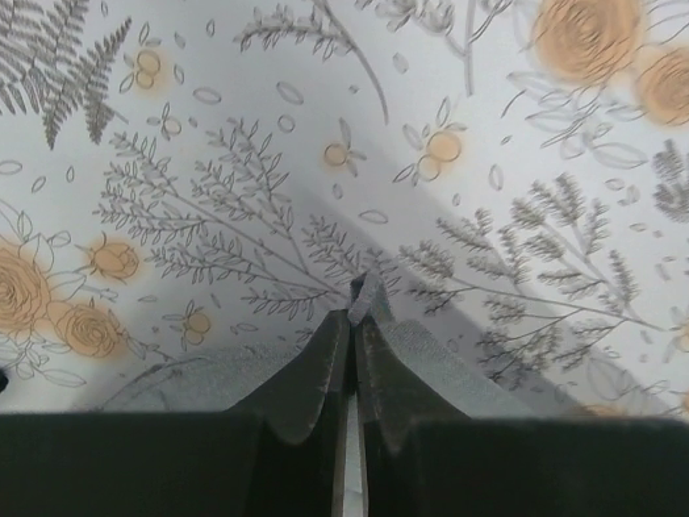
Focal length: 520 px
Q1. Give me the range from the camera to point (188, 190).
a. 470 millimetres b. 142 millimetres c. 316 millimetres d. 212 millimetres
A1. d

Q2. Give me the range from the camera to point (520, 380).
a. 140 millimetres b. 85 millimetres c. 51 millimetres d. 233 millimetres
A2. d

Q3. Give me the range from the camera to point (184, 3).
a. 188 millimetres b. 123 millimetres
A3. a

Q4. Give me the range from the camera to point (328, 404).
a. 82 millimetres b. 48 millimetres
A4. a

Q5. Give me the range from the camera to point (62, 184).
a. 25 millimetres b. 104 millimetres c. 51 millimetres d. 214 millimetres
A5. d

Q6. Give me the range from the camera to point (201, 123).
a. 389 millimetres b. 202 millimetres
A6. b

